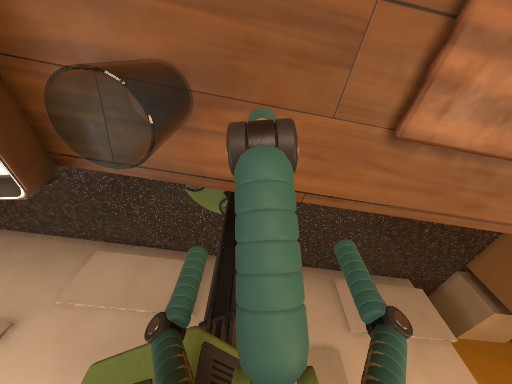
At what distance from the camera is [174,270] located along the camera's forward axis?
1.511 meters

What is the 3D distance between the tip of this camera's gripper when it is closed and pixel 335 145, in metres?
0.213

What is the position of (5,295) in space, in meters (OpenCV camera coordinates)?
(-1.435, 0.593, 1.217)

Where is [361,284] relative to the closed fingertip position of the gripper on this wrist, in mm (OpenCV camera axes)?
(49, 35, -18)

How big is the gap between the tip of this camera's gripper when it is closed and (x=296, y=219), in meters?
0.088

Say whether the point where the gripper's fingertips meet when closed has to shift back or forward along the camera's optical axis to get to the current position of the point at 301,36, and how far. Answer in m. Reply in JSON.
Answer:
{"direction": "forward", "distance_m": 0.099}

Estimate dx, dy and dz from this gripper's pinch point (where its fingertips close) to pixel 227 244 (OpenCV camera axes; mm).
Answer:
(-107, 169, 610)

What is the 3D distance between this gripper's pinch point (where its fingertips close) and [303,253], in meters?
1.668

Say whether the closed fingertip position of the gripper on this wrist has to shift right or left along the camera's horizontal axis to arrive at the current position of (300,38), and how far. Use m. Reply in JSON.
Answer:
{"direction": "right", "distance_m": 0.041}

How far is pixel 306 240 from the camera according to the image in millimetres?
1606

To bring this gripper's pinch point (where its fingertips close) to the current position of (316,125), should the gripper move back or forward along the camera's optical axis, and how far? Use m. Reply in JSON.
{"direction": "forward", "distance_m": 0.152}

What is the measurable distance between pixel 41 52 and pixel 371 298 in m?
0.391

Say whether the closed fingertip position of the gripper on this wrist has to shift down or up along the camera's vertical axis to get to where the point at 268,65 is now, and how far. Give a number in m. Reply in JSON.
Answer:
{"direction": "up", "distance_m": 0.161}

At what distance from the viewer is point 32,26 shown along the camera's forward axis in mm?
227

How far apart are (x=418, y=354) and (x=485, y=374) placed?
1.010 m

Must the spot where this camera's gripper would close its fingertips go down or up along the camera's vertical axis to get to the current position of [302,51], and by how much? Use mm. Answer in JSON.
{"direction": "up", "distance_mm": 172}

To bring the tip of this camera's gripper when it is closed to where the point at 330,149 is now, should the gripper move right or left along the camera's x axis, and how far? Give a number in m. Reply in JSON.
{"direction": "right", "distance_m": 0.099}

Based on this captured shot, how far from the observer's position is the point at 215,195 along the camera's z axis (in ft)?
3.576

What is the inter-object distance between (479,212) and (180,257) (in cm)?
165.7

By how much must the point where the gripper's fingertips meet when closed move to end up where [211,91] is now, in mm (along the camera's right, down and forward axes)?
(-62, -138, 130)
